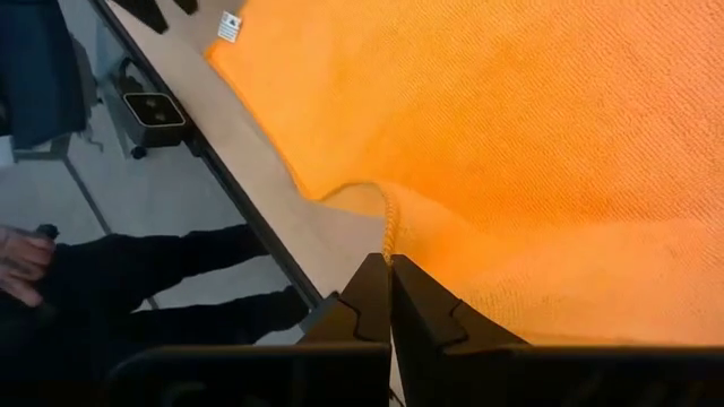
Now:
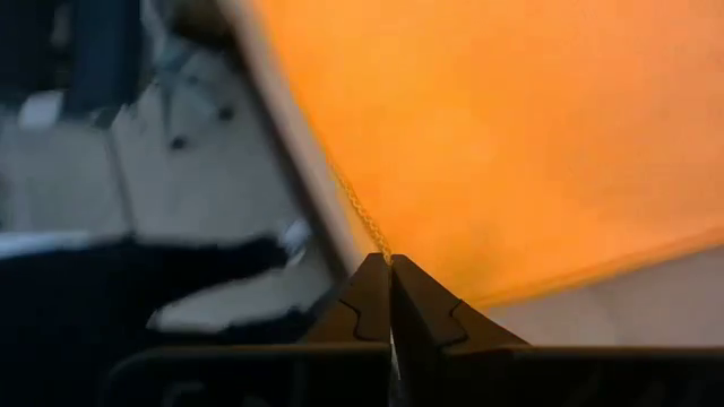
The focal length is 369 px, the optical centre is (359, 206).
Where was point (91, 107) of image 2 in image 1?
[39, 142]
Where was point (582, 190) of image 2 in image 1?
[448, 236]
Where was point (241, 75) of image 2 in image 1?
[204, 153]
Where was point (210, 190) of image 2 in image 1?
[182, 193]
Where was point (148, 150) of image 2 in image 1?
[109, 164]
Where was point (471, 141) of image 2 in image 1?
[380, 206]
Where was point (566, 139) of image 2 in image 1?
[435, 204]
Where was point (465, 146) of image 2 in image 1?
[377, 208]
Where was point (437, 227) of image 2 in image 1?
hidden
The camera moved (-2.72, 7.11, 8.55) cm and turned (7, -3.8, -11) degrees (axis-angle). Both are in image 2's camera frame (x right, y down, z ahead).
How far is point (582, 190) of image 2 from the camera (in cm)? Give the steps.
Match in image 1: (448, 236)
Lens distortion: small
Corrected for the turn = (448, 236) rotated by (-7, 3.8, 11) degrees = (464, 302)
Shift in x = 464 - 582 = -118 px
Pixels from centre = 464 - 359 = 105 px
Depth = (focal length * move right - pixels from centre * move ahead) / shift = (369 * (-2.72) - 105 * 8.55) / (-118) = (-1003.68 - 897.75) / (-118) = -1901.43 / (-118) = 16.1 cm
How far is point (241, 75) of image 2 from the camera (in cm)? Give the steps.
Match in image 1: (204, 153)
Lens distortion: small
Corrected for the turn = (204, 153) rotated by (-7, 3.8, 11) degrees = (242, 174)
Shift in y = 174 - 75 = 99 px
Pixels from centre = 174 - 206 = -32 px
Depth = (focal length * move down - pixels from centre * move ahead) / shift = (369 * 7.11 - (-32) * 8.55) / 99 = (2623.59 - (-273.6)) / 99 = 2897.19 / 99 = 29.3 cm
